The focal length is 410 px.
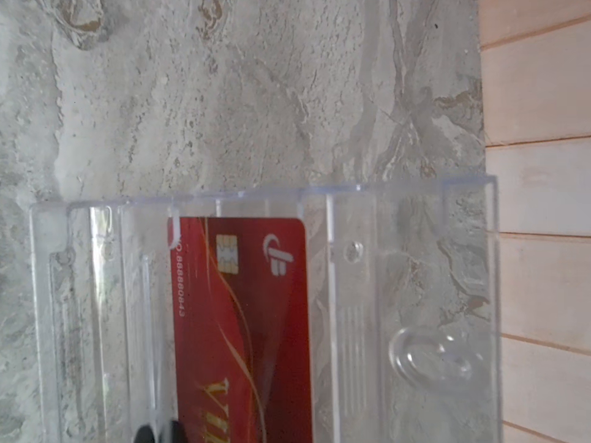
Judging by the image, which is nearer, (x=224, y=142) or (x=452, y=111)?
(x=224, y=142)

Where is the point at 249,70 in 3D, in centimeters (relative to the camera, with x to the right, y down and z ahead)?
(-2.3, -6.7, 19.6)

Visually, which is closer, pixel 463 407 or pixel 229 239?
pixel 229 239

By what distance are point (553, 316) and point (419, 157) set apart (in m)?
0.18

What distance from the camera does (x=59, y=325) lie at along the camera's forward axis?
0.13 m

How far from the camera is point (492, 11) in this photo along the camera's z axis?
376 mm

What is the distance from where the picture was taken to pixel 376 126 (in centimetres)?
26.4

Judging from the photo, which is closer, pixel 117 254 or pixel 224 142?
pixel 117 254

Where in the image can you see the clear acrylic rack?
(417, 360)

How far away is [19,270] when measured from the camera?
0.405 feet

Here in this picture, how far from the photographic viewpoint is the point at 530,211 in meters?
0.38

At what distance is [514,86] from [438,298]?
0.17m

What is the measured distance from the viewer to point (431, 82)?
30.2 cm

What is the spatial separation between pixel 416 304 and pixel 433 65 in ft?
0.47

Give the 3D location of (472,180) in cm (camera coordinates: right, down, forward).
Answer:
(11.4, -2.7, 34.1)

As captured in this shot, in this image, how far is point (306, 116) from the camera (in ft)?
0.73

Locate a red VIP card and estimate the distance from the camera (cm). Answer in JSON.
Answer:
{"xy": [245, 360], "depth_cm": 12.7}

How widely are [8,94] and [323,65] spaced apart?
0.16 meters

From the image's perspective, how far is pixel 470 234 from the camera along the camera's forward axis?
33.9cm
